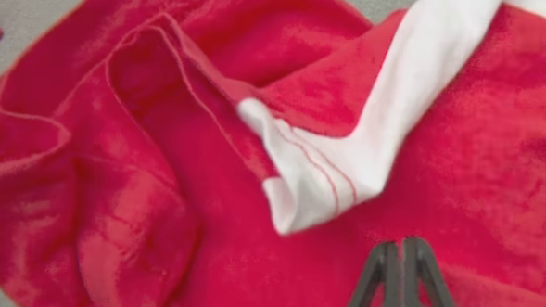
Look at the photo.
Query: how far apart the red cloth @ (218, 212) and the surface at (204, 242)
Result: 0.4 in
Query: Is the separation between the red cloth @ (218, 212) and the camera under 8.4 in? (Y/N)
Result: Y
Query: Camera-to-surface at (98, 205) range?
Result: 5.2 in
